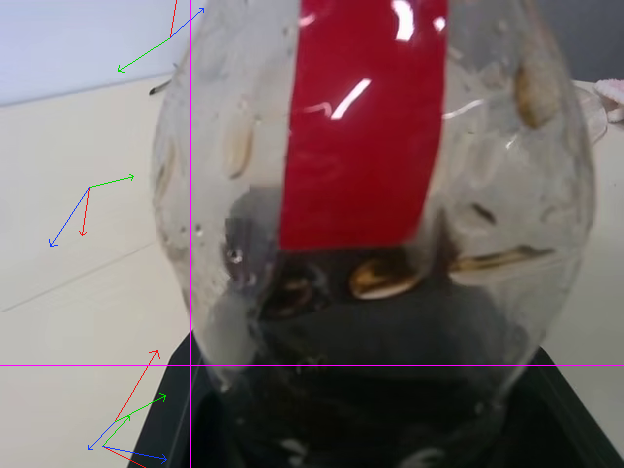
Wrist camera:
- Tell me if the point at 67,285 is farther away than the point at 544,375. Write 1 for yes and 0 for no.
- 1
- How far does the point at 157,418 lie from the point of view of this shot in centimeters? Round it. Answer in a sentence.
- The camera sees the point at 157,418 at a depth of 6 centimetres.
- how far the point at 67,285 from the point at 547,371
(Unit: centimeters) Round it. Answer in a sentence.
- The real-world distance between the point at 67,285 and the point at 547,371 is approximately 22 centimetres.
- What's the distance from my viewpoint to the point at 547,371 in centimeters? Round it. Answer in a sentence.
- From the look of it, the point at 547,371 is 7 centimetres from the camera.
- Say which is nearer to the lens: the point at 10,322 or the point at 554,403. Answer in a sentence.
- Between the point at 554,403 and the point at 10,322, the nearer to the camera turns out to be the point at 554,403.
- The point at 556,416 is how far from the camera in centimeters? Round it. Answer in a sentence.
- Along the camera's viewing axis, the point at 556,416 is 6 centimetres out.
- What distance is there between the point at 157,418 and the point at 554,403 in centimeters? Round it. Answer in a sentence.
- From the point at 157,418 to the point at 554,403 it is 6 centimetres.
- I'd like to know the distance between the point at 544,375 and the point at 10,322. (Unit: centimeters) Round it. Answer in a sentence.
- The estimated distance from the point at 10,322 to the point at 544,375 is 22 centimetres.
